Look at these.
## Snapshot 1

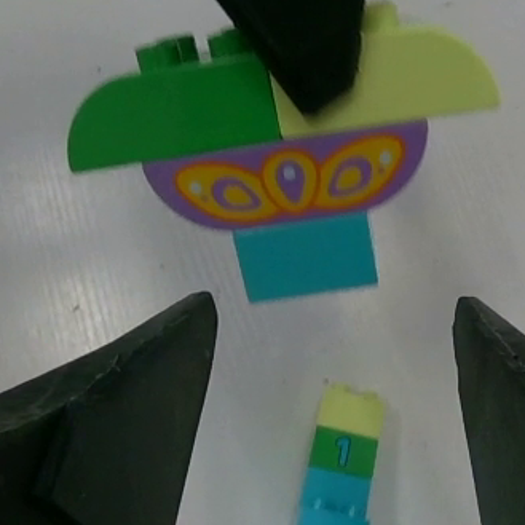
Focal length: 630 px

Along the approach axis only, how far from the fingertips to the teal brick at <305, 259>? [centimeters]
That'd be 0.7 centimeters.
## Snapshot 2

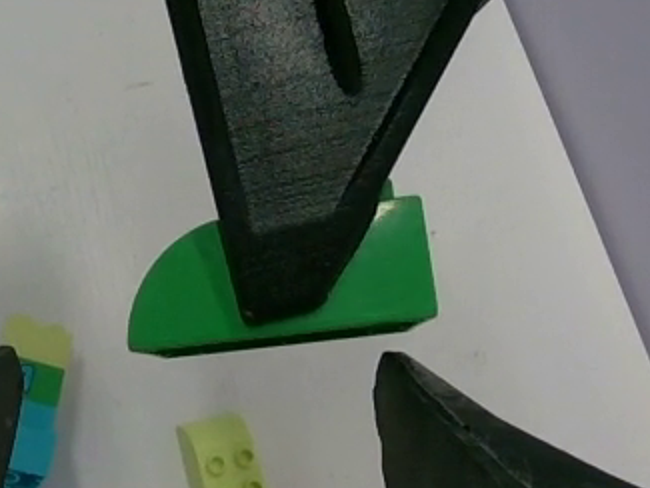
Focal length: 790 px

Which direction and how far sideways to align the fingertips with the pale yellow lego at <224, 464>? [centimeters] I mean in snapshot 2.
About 0.6 centimeters right.
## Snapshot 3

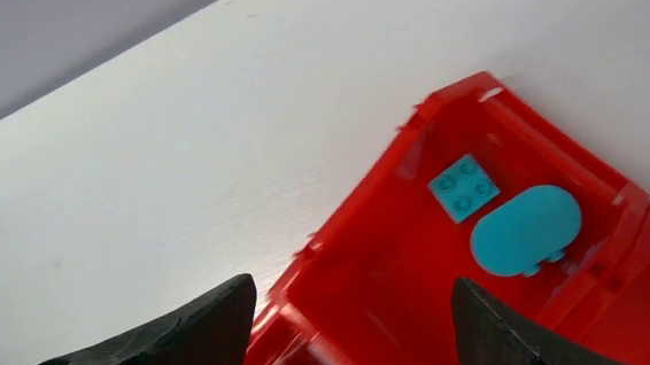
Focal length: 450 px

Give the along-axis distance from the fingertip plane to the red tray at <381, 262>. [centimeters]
The red tray at <381, 262>: 9.9 centimeters.
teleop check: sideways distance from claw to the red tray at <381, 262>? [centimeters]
For the red tray at <381, 262>: 1.4 centimeters right.
